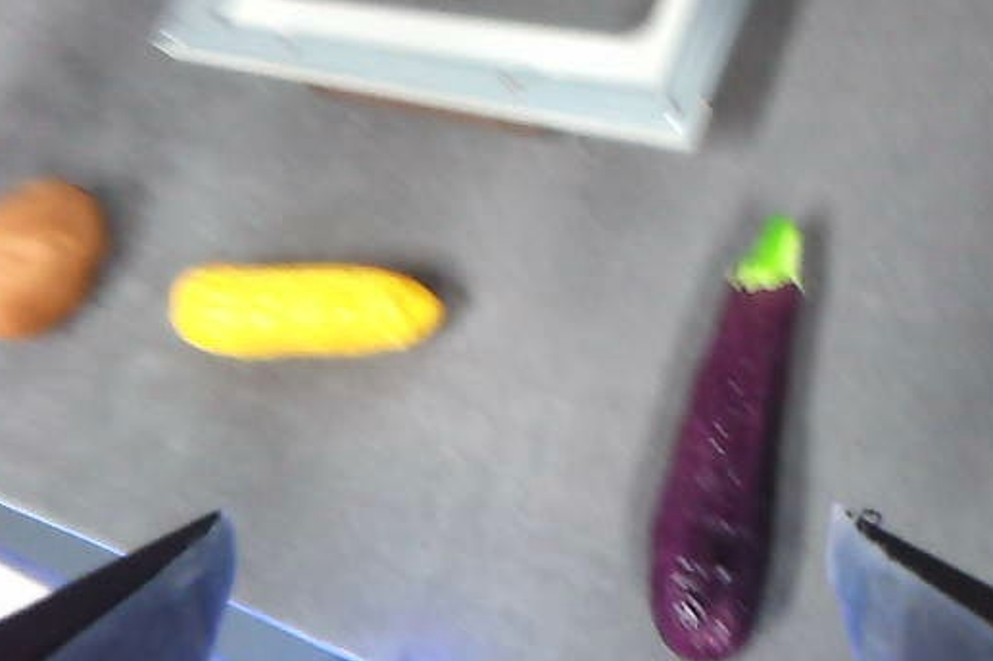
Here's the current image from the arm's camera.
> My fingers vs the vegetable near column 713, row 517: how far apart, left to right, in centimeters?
I'd say 6.2 centimeters right.
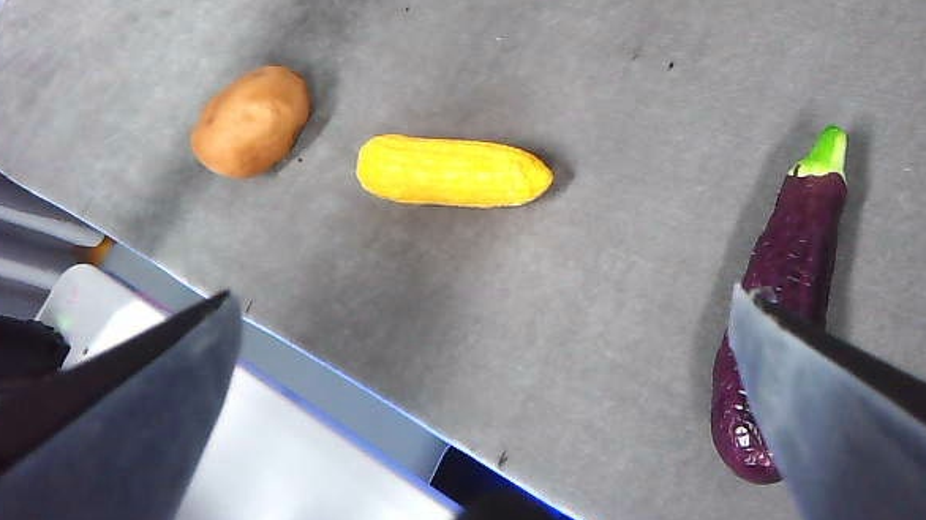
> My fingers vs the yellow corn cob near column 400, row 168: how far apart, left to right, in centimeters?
I'd say 5.9 centimeters left.
